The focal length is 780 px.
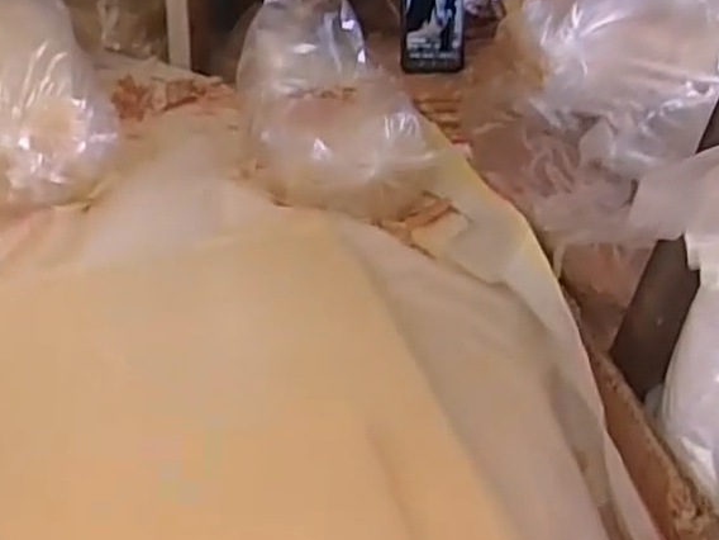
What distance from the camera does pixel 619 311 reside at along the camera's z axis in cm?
61.3

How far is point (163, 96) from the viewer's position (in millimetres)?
883

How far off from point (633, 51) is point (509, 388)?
1.735ft

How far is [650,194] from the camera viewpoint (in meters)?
0.434

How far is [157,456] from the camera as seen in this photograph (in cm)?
48.6

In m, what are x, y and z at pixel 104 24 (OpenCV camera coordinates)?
(-0.312, -0.297, 0.963)

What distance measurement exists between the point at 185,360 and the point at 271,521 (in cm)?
16.6

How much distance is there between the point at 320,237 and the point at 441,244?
111 mm

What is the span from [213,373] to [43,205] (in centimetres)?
27.1

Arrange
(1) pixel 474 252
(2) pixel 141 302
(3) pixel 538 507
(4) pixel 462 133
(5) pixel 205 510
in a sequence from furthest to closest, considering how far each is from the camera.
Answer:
1. (4) pixel 462 133
2. (1) pixel 474 252
3. (2) pixel 141 302
4. (3) pixel 538 507
5. (5) pixel 205 510

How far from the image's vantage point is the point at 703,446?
0.491 m

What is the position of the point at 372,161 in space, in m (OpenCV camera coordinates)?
(0.011, -0.096, 0.706)

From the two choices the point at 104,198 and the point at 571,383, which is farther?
the point at 104,198

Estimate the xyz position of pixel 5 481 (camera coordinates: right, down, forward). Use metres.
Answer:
(-0.216, 0.129, 0.464)

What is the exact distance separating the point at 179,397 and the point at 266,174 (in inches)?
10.73

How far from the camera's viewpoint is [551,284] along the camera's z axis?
1.969ft

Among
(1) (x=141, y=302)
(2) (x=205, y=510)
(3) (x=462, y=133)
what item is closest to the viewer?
(2) (x=205, y=510)

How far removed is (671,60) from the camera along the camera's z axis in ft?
3.101

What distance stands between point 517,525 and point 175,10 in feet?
2.292

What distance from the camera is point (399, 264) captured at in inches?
26.66

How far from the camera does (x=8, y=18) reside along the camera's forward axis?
69.8cm

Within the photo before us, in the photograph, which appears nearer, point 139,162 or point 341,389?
point 341,389
